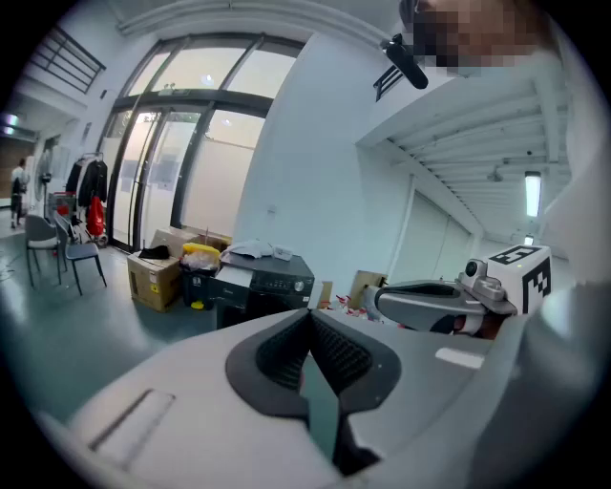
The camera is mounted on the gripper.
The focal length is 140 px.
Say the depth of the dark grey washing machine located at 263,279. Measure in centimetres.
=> about 81.2 cm
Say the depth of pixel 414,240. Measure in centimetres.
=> about 236.0 cm
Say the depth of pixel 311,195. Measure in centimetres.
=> about 164.9 cm
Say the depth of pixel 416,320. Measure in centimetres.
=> about 10.4 cm
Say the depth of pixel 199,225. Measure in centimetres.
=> about 172.0 cm
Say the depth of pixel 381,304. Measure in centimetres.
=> about 13.1 cm
